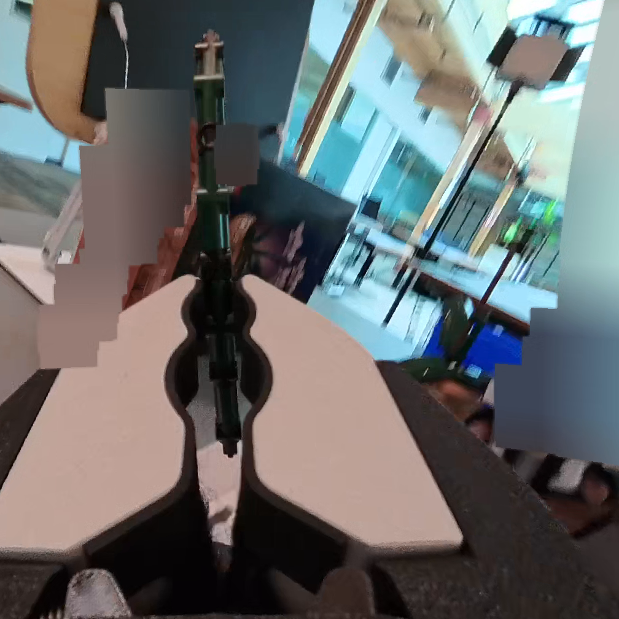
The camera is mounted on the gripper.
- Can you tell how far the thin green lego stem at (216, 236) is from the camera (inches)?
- 4.9 inches.
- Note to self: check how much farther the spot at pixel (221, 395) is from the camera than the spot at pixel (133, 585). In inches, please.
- 2.7 inches.
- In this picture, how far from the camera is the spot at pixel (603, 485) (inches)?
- 13.8 inches.
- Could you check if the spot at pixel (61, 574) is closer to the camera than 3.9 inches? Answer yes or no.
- Yes.
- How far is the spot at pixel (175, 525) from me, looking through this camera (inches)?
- 2.7 inches.
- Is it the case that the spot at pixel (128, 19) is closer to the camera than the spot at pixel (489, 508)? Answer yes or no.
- No.
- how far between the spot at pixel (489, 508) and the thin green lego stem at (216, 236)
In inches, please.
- 3.3 inches.
